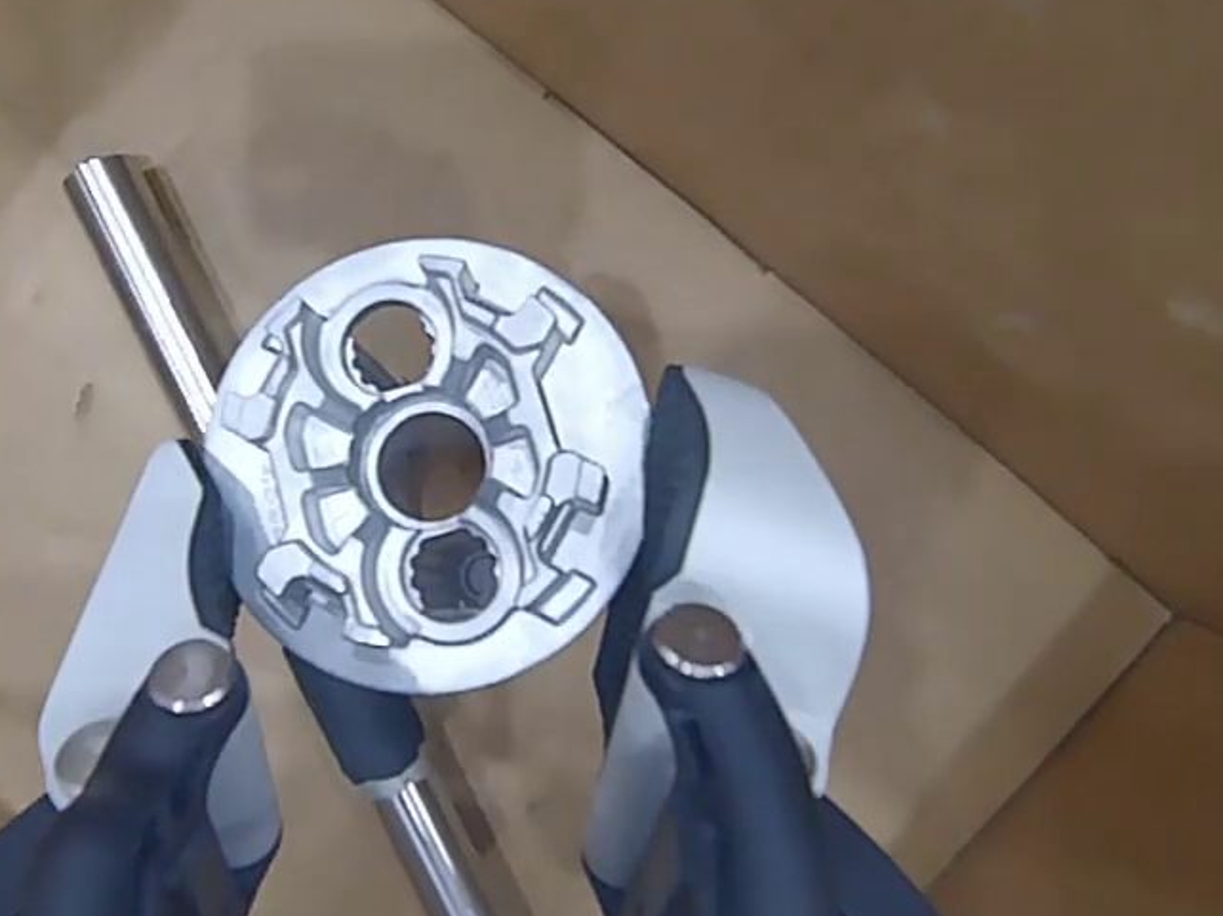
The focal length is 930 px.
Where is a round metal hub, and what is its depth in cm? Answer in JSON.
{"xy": [448, 551], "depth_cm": 11.0}
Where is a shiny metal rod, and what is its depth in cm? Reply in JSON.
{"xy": [136, 231], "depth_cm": 18.0}
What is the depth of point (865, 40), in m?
0.092
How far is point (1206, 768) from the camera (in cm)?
16.2
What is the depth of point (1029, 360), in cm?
13.5
